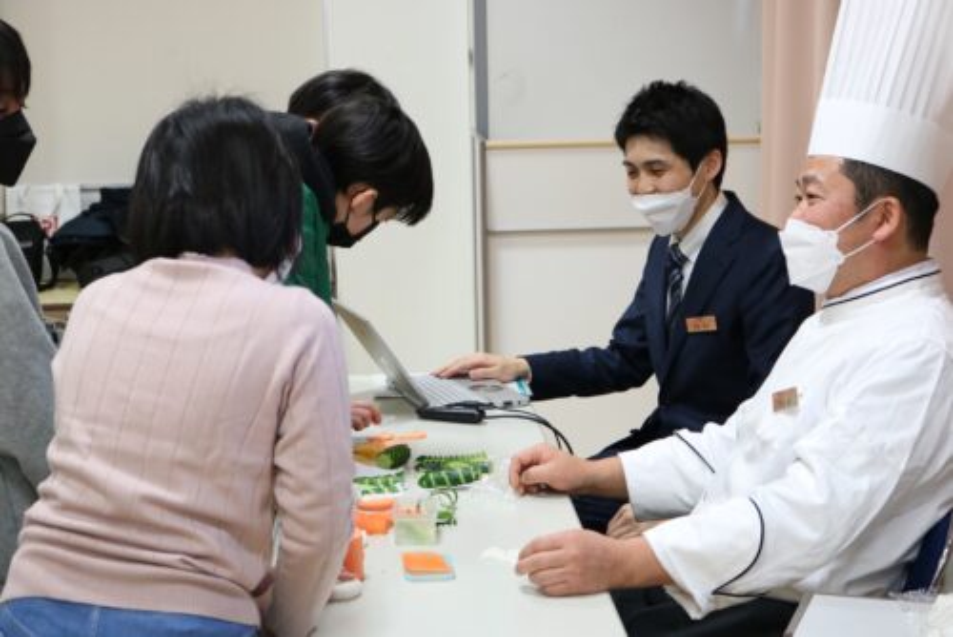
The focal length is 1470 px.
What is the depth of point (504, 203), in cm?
354.4
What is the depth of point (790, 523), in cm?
177.9
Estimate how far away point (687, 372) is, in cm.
243.3
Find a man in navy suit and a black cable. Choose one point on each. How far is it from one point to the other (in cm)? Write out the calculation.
Man in navy suit: at (677, 292), depth ≈ 249.9 cm
Black cable: at (521, 416), depth ≈ 227.3 cm
Offset in the image plane ≈ 33.5 cm
Depth offset = 249.9 - 227.3 = 22.6 cm
Total distance = sqrt(offset in the image plane^2 + depth offset^2) = sqrt(33.5^2 + 22.6^2) = 40.4 cm
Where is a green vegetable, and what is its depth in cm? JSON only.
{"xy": [454, 462], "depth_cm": 203.7}
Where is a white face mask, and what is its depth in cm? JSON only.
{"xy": [814, 252], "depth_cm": 192.4}
